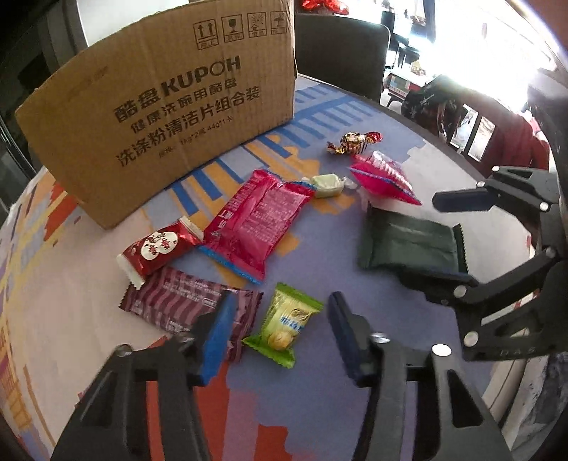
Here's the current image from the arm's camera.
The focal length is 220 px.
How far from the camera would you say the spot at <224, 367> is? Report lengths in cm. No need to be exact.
Roughly 11cm
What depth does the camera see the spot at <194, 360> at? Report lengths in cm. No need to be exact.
Roughly 7cm
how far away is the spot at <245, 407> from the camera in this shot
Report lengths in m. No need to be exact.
Roughly 0.10m
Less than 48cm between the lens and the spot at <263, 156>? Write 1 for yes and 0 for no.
1
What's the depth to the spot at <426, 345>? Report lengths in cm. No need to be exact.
Roughly 11cm
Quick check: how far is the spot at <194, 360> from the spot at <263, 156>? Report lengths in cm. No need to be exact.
Roughly 18cm
